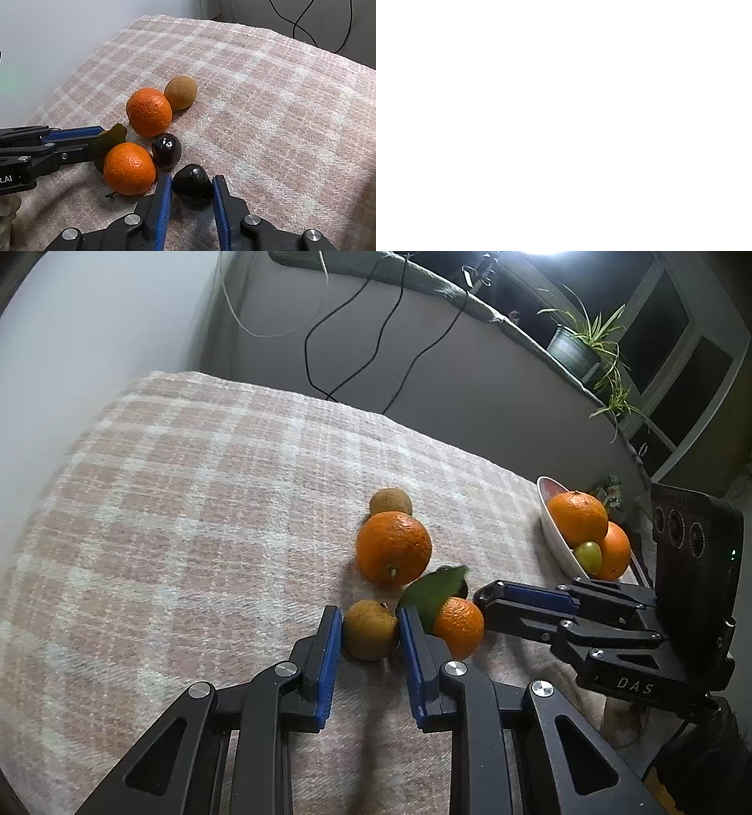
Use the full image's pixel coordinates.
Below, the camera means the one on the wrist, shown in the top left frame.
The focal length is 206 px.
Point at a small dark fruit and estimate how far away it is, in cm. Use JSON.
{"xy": [193, 185], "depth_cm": 11.4}
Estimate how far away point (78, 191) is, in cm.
15.2
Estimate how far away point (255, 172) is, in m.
0.13
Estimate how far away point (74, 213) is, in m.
0.14
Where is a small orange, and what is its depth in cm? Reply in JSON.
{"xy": [130, 168], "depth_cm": 12.5}
